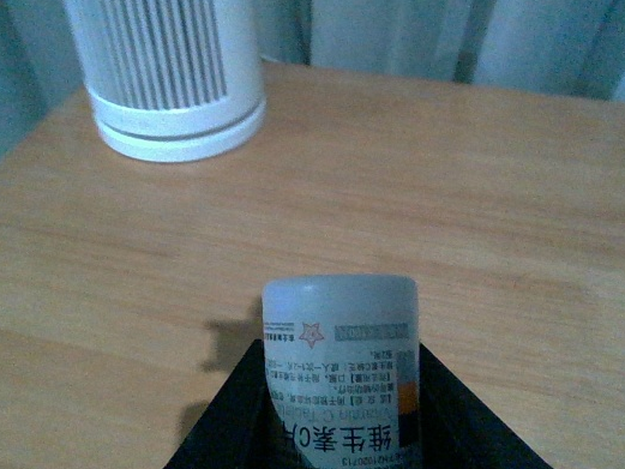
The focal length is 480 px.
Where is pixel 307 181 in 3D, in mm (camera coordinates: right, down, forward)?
(-3, -33, 306)

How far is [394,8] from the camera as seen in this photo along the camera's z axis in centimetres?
42.7

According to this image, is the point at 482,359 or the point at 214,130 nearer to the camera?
the point at 482,359

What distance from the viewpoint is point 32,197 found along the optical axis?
29.1 centimetres

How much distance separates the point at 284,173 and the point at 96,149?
0.136 meters

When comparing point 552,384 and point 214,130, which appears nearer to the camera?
point 552,384

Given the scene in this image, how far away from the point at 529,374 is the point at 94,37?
293mm

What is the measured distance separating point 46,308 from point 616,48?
47.1 centimetres

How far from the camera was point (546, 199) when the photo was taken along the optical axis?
0.295 metres

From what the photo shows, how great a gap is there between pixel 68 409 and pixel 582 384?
0.219 metres

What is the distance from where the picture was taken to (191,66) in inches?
11.33

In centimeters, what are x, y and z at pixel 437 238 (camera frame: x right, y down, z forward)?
(6.9, 0.2, 27.0)

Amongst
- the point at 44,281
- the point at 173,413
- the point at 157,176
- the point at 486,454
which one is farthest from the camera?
the point at 157,176

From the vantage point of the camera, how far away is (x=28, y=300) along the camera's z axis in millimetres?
234

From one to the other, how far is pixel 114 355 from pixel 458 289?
0.169 metres

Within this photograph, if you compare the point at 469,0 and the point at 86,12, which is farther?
the point at 469,0

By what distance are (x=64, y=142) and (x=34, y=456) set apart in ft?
0.749

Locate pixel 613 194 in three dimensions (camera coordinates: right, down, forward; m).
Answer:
(0.186, -0.024, 0.300)

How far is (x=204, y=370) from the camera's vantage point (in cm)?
20.9

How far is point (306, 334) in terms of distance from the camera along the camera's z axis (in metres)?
0.079

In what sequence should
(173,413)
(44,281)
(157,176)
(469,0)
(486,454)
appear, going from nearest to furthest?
(486,454)
(173,413)
(44,281)
(157,176)
(469,0)

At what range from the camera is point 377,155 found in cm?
32.7

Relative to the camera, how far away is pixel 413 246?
26.5 cm
